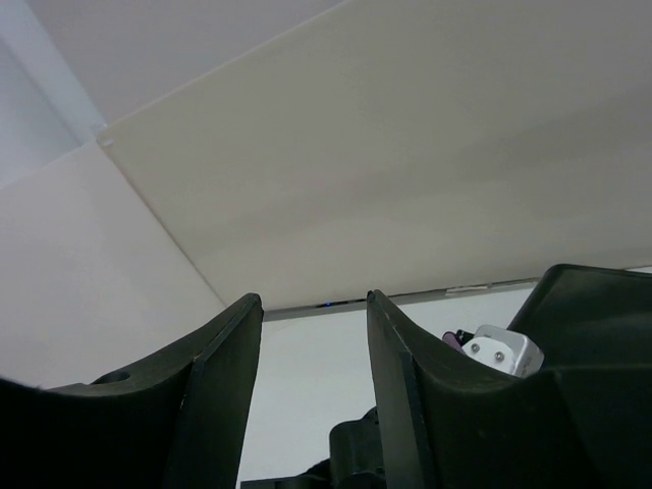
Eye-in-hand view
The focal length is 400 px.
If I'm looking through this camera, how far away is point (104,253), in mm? About 862 mm
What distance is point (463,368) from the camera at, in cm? About 7.8 cm
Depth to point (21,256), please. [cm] About 73.1 cm
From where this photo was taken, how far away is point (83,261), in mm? About 822 mm
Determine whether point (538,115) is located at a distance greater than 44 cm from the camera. Yes
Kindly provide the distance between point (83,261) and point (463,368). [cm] About 91.4 cm
